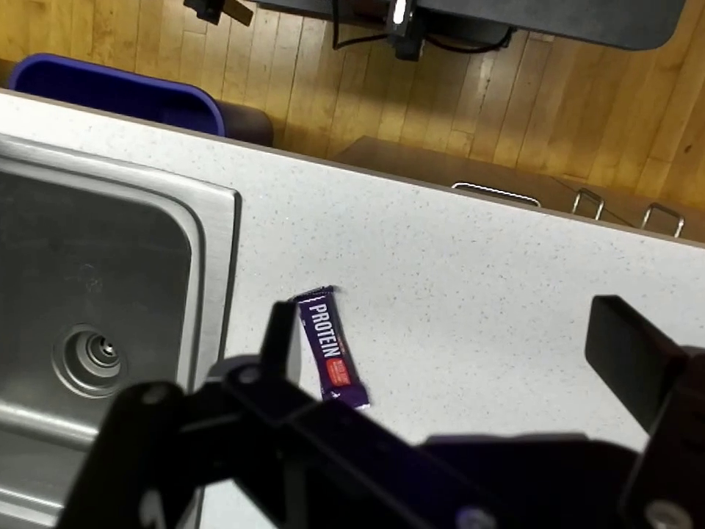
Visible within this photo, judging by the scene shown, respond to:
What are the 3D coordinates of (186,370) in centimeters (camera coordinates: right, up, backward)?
(-18.5, -11.8, -59.5)

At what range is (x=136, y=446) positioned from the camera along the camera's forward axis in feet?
0.302

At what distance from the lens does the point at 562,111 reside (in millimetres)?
1273

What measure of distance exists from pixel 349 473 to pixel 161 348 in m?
0.717

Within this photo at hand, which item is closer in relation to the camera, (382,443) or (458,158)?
(382,443)

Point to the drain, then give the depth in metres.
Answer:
(89, 360), 0.798 metres

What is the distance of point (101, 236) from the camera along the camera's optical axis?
699 millimetres

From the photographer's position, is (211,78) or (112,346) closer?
(112,346)

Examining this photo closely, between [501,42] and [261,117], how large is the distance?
573 millimetres

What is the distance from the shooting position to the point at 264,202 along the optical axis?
52.9 centimetres

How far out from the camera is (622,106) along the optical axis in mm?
1255

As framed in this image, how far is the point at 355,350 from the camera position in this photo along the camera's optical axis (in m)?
0.565

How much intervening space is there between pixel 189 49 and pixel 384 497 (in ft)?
4.727

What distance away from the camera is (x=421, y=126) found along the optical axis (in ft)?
4.336

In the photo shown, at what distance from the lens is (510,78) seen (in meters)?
1.266

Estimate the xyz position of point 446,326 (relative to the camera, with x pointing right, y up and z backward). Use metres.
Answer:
(0.095, -0.063, -0.546)

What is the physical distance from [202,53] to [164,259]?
0.830 metres

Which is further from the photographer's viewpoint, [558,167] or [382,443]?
[558,167]
